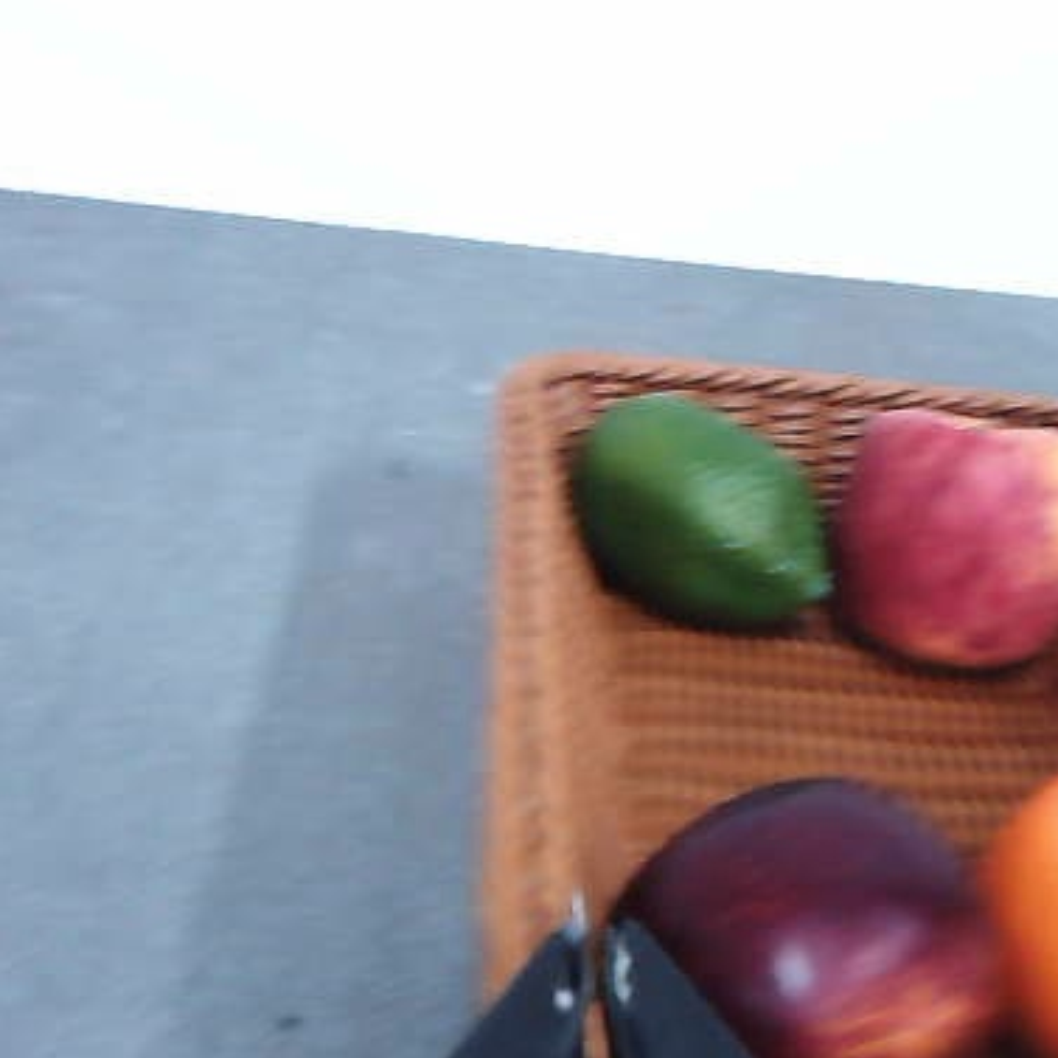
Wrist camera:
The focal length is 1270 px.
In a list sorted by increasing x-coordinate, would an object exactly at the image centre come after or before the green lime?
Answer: before
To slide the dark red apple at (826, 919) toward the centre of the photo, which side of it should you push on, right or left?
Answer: right
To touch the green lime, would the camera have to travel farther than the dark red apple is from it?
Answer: yes
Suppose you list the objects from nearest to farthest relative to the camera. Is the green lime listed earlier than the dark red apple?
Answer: no
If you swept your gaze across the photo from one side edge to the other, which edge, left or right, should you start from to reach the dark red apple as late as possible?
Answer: left
